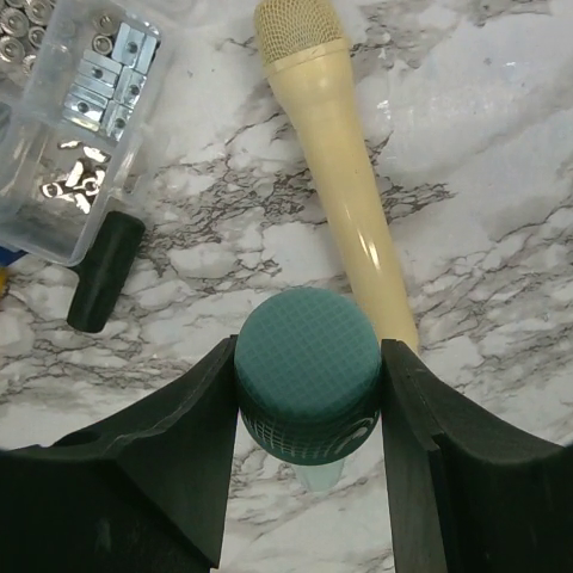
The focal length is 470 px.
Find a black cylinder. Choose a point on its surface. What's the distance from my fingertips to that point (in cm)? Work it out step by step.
Where the fingertips would meet: at (317, 351), depth ≈ 14.9 cm
Black cylinder: at (105, 272), depth ≈ 26.6 cm
Ahead = object depth − fingertip depth = 26.6 − 14.9 = 11.7 cm
Right of the fingertips ≈ -12.6 cm
Down from the fingertips ≈ -3.0 cm
Total distance = √(ahead² + right² + down²) = √(11.7² + (-12.6)² + (-3.0)²) = 17.5 cm
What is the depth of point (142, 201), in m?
0.28
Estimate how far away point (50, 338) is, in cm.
29.3
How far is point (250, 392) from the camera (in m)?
0.12
